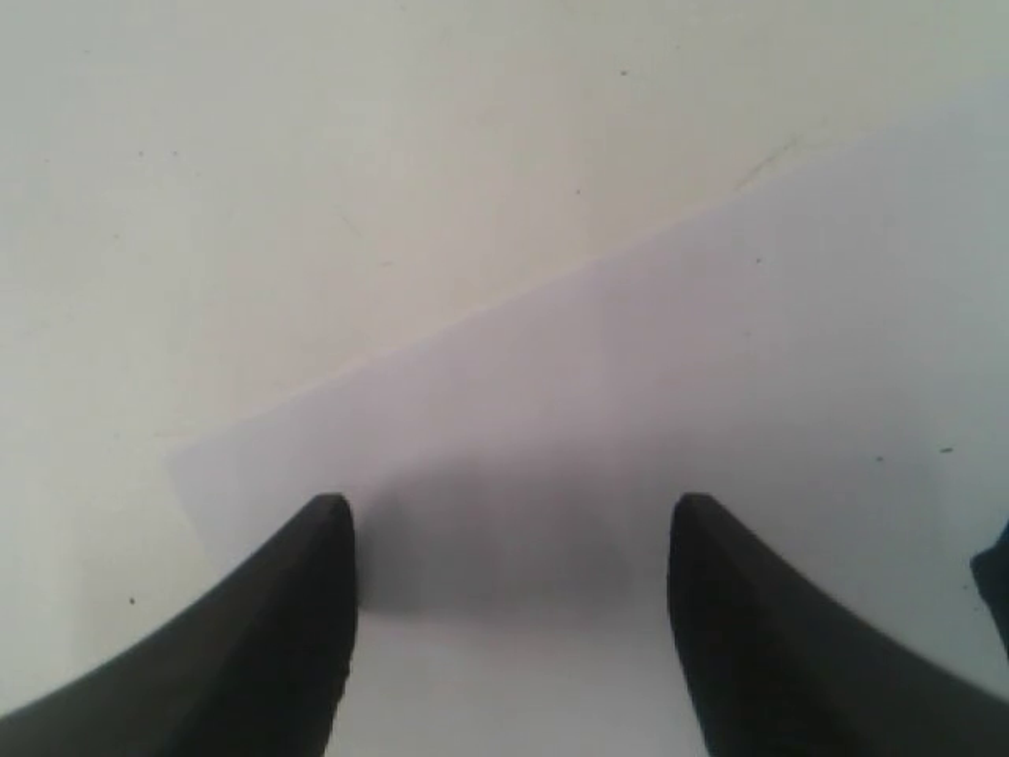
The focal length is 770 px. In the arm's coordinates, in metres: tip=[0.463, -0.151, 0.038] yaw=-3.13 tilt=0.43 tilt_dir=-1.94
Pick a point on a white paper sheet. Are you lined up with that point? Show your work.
White paper sheet: pixel (785, 355)
Going straight down, the gripper lands at: (500, 535)
Error right in the picture ≈ 0.052 m
Error up in the picture ≈ 0.030 m
Picture right, in the arm's axes = (cos(yaw), sin(yaw)) = (cos(-3.13), sin(-3.13)) = (-1.000, -0.012)
Picture up, in the arm's axes = (-sin(yaw), cos(yaw)) = (0.012, -1.000)
Move = error right × picture right + error up × picture up = 0.052 × (-1.000, -0.012) + 0.030 × (0.012, -1.000) = (-0.052, -0.031) m
New position = tip + move = (0.463, -0.151) + (-0.052, -0.031) = (0.411, -0.182) m
Distance to move = √((-0.052)² + (-0.031)²) = 0.061 m
Lined up (within 0.02 m)? 0.061 ≥ 0.02, so no
